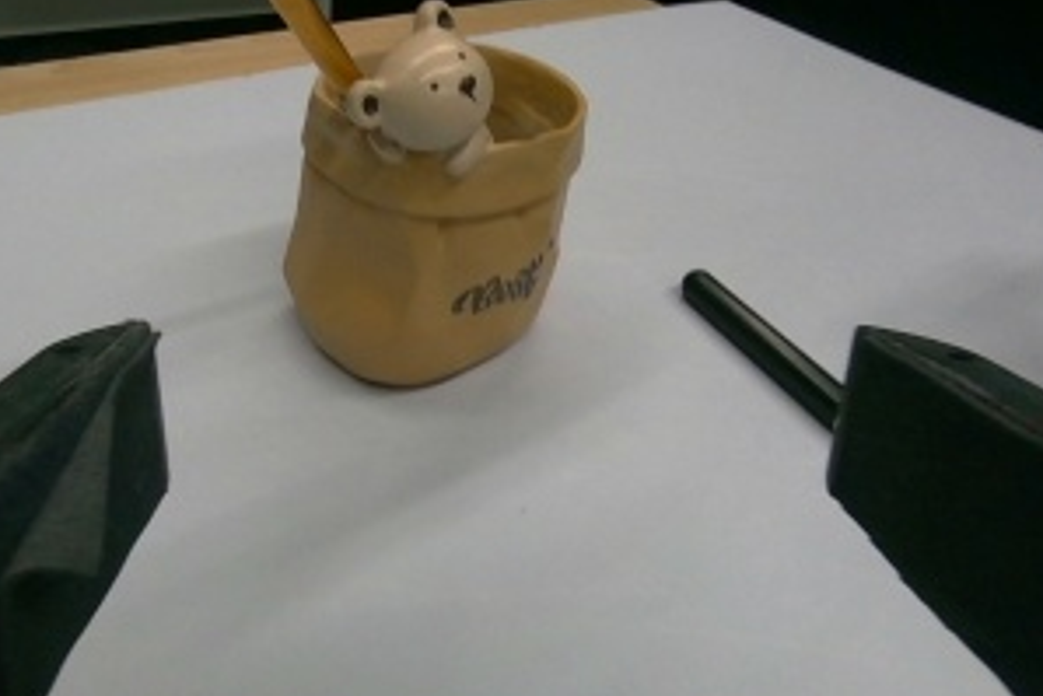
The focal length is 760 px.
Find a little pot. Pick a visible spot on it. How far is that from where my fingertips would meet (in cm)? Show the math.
Where the fingertips would meet: pixel (489, 373), depth ≈ 11.4 cm
Little pot: pixel (435, 232), depth ≈ 19.4 cm
Forward = object depth - fingertip depth = 19.4 - 11.4 = 8.0 cm
Right of the fingertips ≈ -0.7 cm
Down from the fingertips ≈ -3.1 cm
Straight-line distance = √(forward² + right² + down²) = √(8.0² + (-0.7)² + (-3.1)²) = 8.6 cm
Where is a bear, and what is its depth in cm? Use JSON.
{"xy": [425, 89], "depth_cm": 16.4}
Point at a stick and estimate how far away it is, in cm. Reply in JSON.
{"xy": [299, 12], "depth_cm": 14.9}
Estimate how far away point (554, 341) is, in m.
0.25
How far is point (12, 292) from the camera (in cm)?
24.3
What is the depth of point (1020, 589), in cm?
6.8
